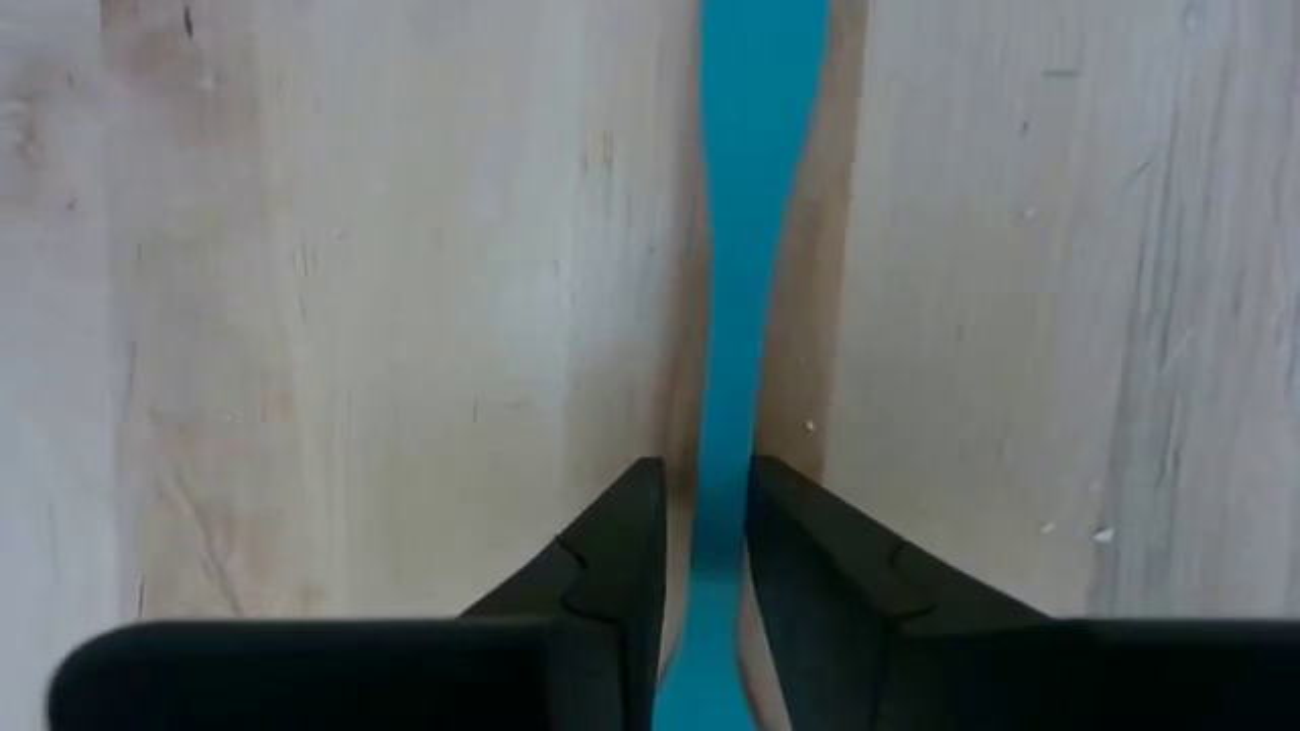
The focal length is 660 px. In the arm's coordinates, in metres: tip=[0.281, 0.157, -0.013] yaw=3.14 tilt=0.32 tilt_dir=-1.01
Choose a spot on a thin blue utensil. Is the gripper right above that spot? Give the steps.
Thin blue utensil: pixel (736, 244)
Spot straight below the gripper: (714, 486)
Offset right in the picture ≈ 0.003 m
Offset up in the picture ≈ 0.039 m
Picture right, in the arm's axes = (cos(yaw), sin(yaw)) = (cos(3.14), sin(3.14)) = (-1.000, 0.002)
Picture up, in the arm's axes = (-sin(yaw), cos(yaw)) = (-0.002, -1.000)
Move = offset right × picture right + offset up × picture up = 0.003 × (-1.000, 0.002) + 0.039 × (-0.002, -1.000) = (-0.003, -0.039) m
Target = tip + move = (0.281, 0.157) + (-0.003, -0.039) = (0.278, 0.118) m
Length of the move = √((-0.003)² + (-0.039)²) = 0.039 m
Lined up (within 0.02 m)? 0.039 ≥ 0.02, so no
